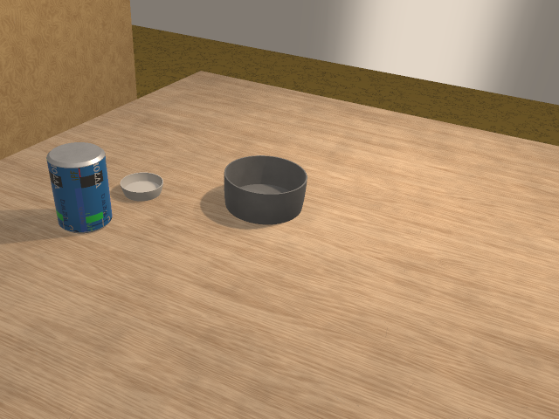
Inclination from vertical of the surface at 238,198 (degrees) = 1
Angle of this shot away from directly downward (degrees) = 59
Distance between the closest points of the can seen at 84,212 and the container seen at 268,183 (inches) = 6.7
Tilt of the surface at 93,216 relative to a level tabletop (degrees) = 90
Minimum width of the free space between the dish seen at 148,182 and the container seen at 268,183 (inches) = 3.9
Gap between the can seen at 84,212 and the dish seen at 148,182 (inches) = 1.6
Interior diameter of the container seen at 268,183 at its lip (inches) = 5.0
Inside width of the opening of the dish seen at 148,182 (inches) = 2.6
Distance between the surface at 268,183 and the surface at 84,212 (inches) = 12.2
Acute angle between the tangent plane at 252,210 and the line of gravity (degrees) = 3
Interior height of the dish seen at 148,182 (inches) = 0.6
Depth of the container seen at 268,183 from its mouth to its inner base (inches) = 2.1
